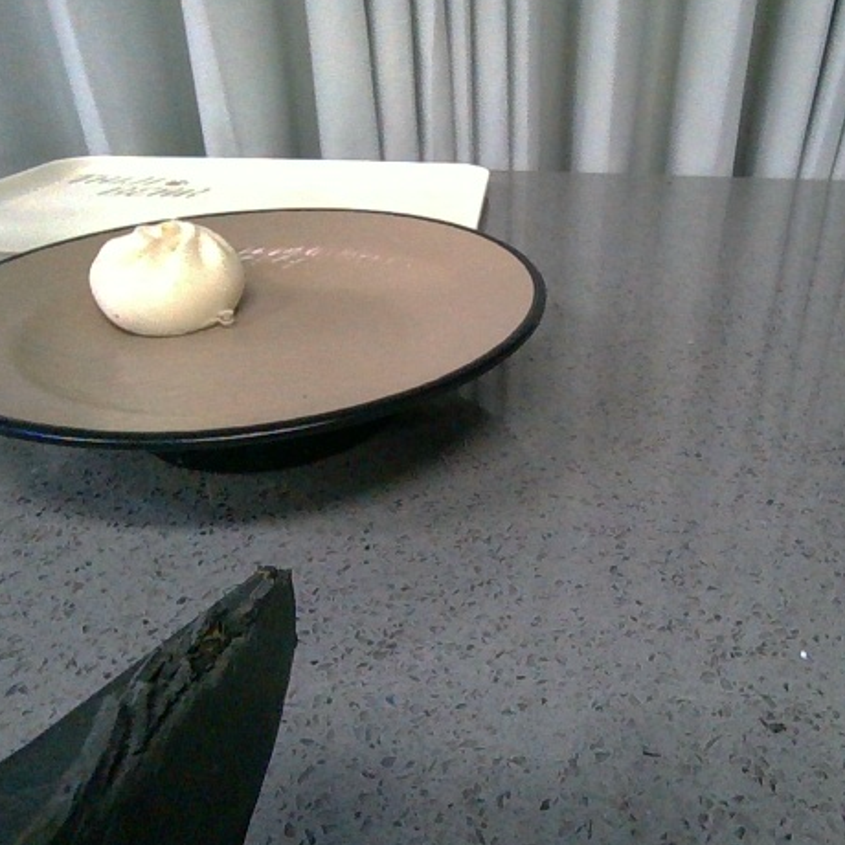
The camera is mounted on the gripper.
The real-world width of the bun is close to 6 centimeters.
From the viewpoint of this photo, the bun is 28 centimeters away.
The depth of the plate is 29 centimeters.
